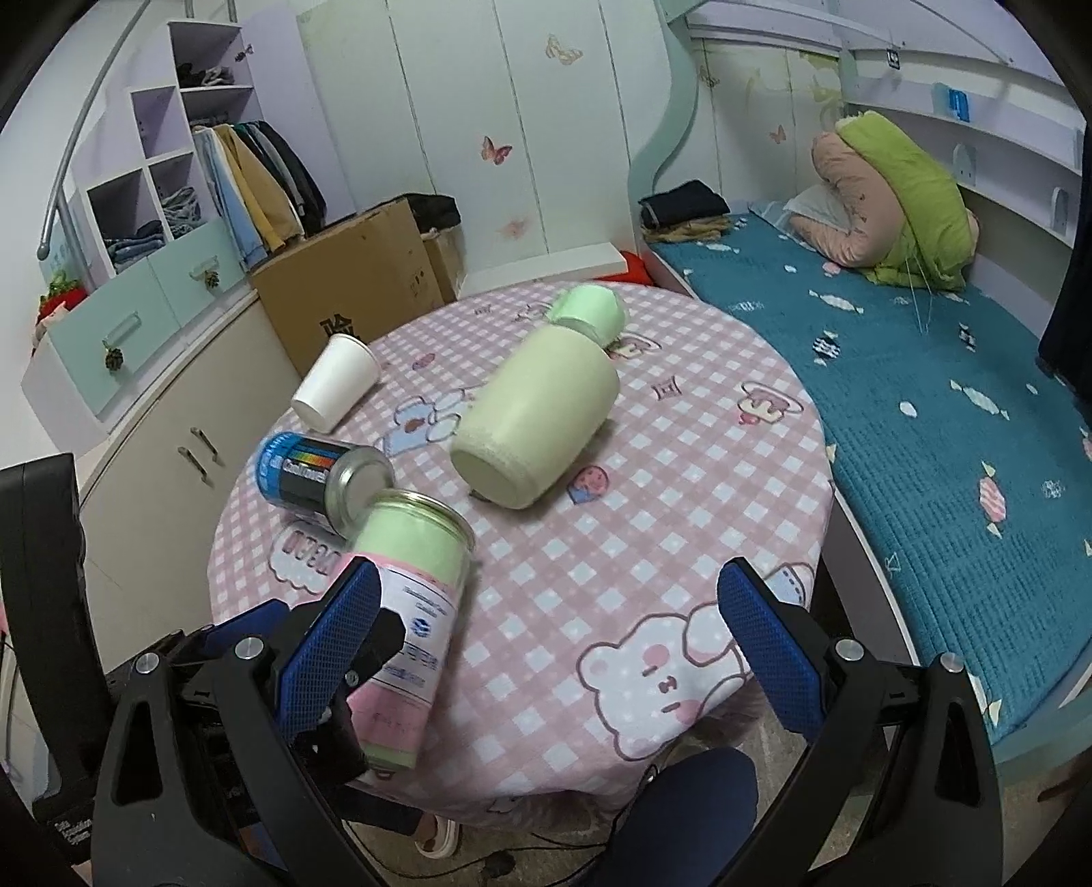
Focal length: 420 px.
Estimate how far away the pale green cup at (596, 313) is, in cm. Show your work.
Actual size ≈ 6.4 cm
Endpoints: (560, 296), (624, 327)
Size in the image = sqrt((624 - 560)^2 + (327 - 296)^2) = 71 px
Depth = focal length * actual size / size in the image = 420 * 6.4 / 71 = 37.9 cm
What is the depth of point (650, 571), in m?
0.215
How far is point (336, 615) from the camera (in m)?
0.082
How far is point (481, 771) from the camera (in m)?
0.150
